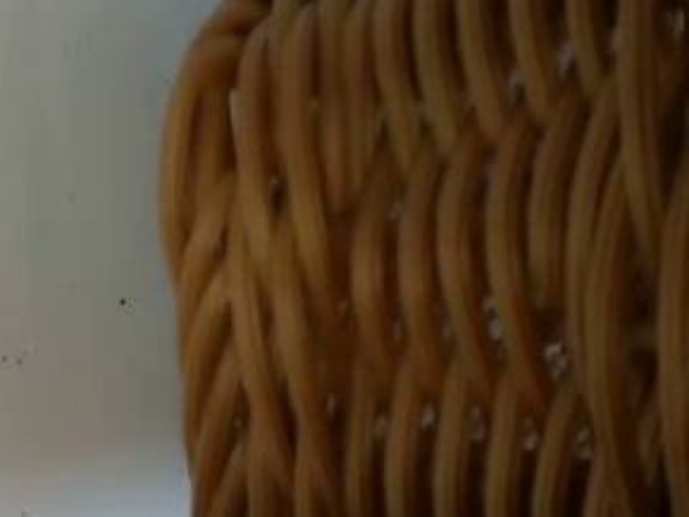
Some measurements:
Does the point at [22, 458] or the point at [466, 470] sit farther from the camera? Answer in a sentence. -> The point at [22, 458], it's more distant.
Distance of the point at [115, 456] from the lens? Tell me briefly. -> Roughly 0.322 metres from the viewpoint.
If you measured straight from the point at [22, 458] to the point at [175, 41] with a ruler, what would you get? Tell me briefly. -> About 0.101 metres.
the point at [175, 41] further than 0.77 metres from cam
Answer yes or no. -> No.
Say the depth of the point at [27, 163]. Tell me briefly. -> Roughly 0.300 metres.
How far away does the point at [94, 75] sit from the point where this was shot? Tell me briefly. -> 0.313 metres from the camera.
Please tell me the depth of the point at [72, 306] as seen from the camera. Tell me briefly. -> About 0.310 metres.
